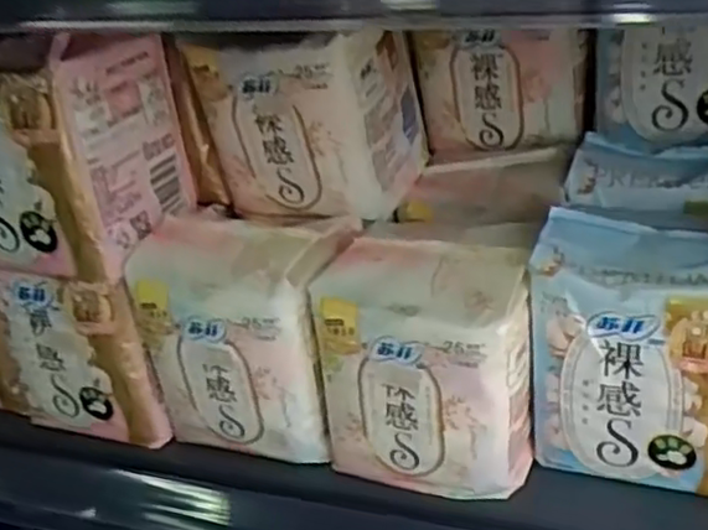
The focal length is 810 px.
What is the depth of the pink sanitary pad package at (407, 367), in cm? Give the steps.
Endpoints: (423, 239), (423, 494)
True size ≈ 12.5 cm
Apparent size = 494 − 239 = 255 px
Depth = focal length × true size ÷ apparent size = 810 × 12.5 ÷ 255 = 39.7 cm
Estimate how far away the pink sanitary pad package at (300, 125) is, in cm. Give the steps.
Endpoints: (204, 118), (423, 118)
True size ≈ 12.5 cm
Apparent size = 423 − 204 = 219 px
Depth = focal length × true size ÷ apparent size = 810 × 12.5 ÷ 219 = 46.2 cm
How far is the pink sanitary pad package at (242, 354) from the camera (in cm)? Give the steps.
Endpoints: (245, 221), (247, 453)
True size ≈ 12.7 cm
Apparent size = √((247 − 245)² + (453 − 221)²) = 232 px
Depth = focal length × true size ÷ apparent size = 810 × 12.7 ÷ 232 = 44.3 cm
